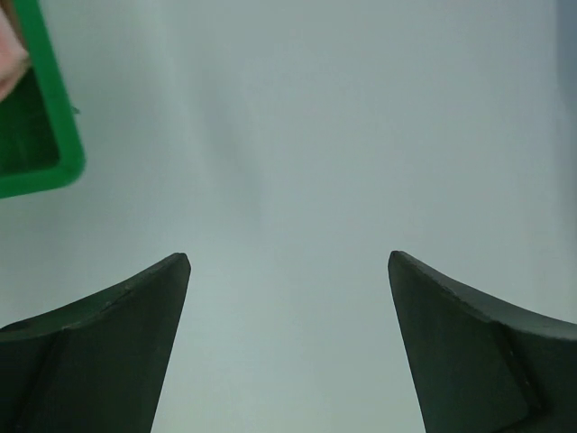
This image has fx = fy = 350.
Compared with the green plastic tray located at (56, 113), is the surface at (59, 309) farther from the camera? nope
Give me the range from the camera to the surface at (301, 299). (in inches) The surface at (301, 299) sits 13.2 in from the camera.
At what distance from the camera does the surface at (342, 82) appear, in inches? From the lens, the surface at (342, 82) is about 13.1 in away.
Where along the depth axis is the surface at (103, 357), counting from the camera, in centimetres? The distance from the camera to the surface at (103, 357) is 8.3 cm.
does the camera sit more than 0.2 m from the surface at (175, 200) yep
